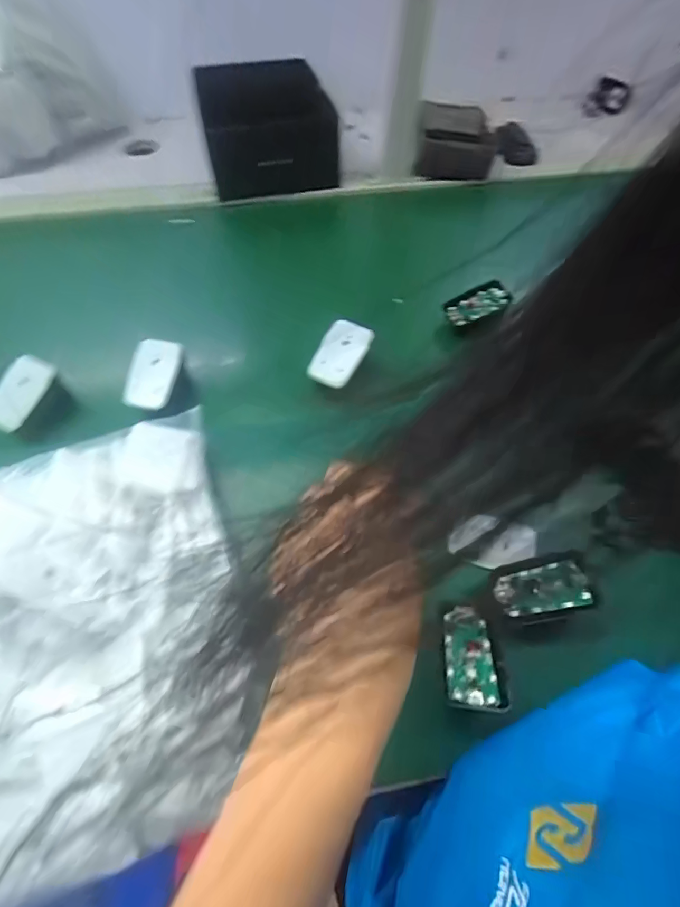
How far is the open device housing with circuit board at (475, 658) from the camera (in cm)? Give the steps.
Opposite edges: (469, 605), (479, 711)
True size ≈ 7.3 cm
Size in the image = sqrt((479 - 469)^2 + (711 - 605)^2) = 106 px
Focal length ≈ 420 px
Depth = focal length * true size / size in the image = 420 * 7.3 / 106 = 28.9 cm
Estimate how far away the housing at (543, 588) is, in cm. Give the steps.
Opposite edges: (493, 601), (591, 576)
True size ≈ 7.4 cm
Size in the image = sqrt((591 - 493)^2 + (601 - 576)^2) = 101 px
Depth = focal length * true size / size in the image = 420 * 7.4 / 101 = 30.8 cm
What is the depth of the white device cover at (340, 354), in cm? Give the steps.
Opposite edges: (357, 324), (324, 386)
True size ≈ 7.0 cm
Size in the image = sqrt((357 - 324)^2 + (386 - 324)^2) = 70 px
Depth = focal length * true size / size in the image = 420 * 7.0 / 70 = 42.0 cm
